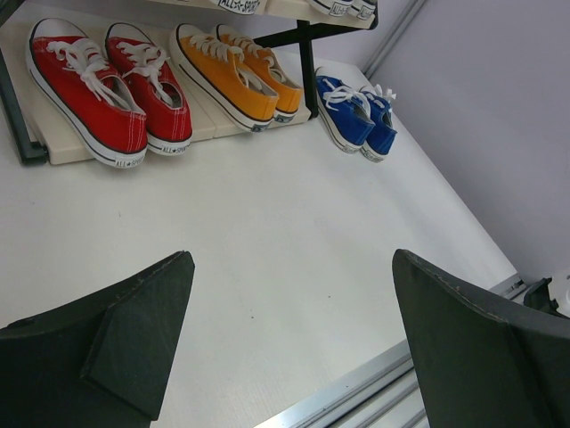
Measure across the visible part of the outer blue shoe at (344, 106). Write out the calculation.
Physical size ≈ 9.9 cm
Edge pixels: (322, 116), (365, 97)
Size in pixels = √((365 - 322)² + (116 - 97)²) = 47 px
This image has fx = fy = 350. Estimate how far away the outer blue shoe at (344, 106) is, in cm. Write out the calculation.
Distance from the camera = focal length × physical size / size in pixels = 350 × 9.9 / 47 = 73.7 cm
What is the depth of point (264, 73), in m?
0.59
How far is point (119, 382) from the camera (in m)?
0.09
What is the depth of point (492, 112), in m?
0.81
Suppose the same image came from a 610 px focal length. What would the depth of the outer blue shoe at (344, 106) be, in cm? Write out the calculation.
Distance from the camera = focal length × physical size / size in pixels = 610 × 9.9 / 47 = 128.5 cm
